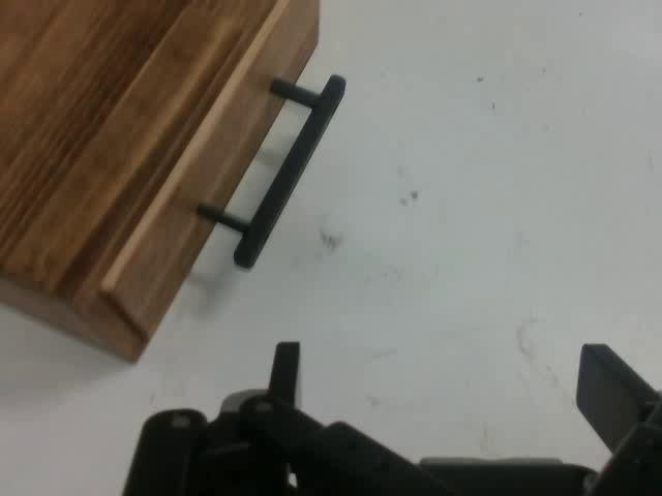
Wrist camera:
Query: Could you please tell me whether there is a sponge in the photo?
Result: No, there isn't.
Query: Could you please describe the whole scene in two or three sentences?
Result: A brown wooden box-like object with a drawer front and a black bar handle sits on a white, scuffed surface. Black gripper parts are visible along the bottom edge of the photo.
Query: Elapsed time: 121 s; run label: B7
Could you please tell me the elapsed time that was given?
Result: The elapsed time given was 121 s.
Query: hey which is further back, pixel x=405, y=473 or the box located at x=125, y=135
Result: box located at x=125, y=135
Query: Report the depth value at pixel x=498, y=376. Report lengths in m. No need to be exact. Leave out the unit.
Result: 0.49
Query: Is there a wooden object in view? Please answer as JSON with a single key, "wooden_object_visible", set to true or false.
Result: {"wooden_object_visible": true}
